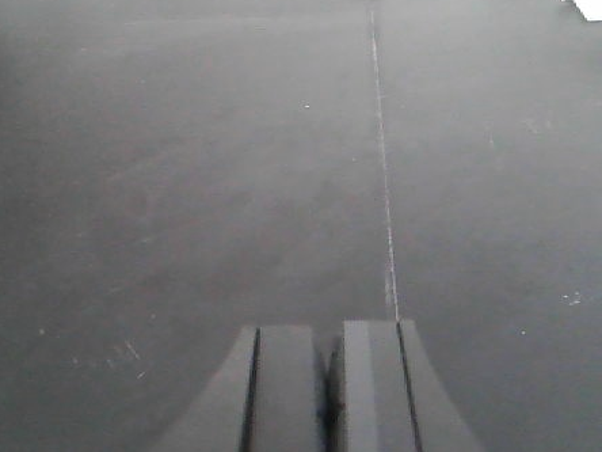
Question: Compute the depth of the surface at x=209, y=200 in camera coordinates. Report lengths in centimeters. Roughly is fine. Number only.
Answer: 39

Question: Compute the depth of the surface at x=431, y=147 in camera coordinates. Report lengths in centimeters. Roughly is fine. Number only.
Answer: 42

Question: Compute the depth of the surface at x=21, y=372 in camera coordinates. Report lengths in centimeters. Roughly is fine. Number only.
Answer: 30

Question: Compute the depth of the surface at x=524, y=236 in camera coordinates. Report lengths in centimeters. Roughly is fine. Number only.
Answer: 34

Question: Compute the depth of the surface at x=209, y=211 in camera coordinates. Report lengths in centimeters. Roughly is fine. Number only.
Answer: 38

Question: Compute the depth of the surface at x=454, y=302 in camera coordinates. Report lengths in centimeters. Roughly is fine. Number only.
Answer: 31

